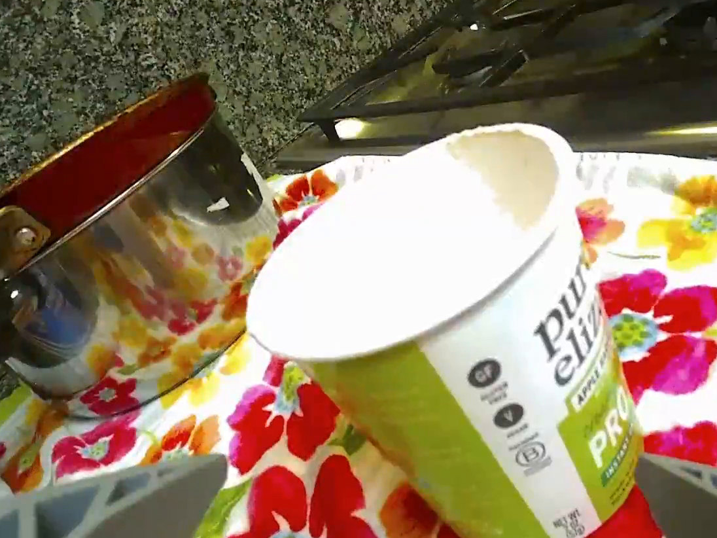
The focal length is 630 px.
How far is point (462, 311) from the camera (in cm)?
11.9
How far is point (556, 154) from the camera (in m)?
0.14
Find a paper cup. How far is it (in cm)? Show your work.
Position in the image: (513, 413)
Edges: (380, 448), (581, 239)
Apparent size = sqrt((581 - 380)^2 + (448 - 239)^2) = 290 px
Real size: about 6.6 cm
Depth = focal length * real size / apparent size = 630 * 6.6 / 290 = 14.3 cm
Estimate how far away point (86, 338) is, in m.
0.31
